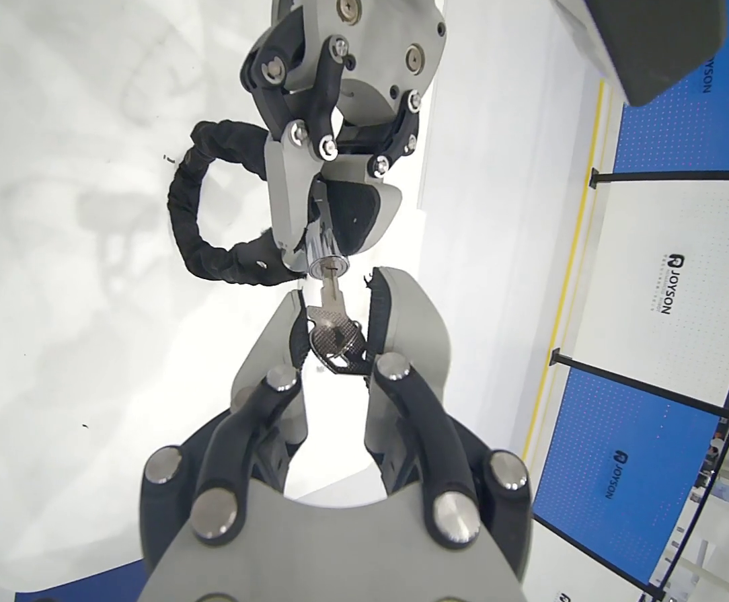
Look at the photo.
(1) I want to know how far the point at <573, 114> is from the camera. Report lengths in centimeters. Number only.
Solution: 208.8
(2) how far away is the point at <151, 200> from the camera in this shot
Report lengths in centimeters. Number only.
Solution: 32.4
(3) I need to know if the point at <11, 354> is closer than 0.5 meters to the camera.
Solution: Yes.
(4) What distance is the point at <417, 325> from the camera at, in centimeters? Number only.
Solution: 9.9
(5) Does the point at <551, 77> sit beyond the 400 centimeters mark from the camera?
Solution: No.
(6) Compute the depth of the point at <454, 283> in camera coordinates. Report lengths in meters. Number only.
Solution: 1.694
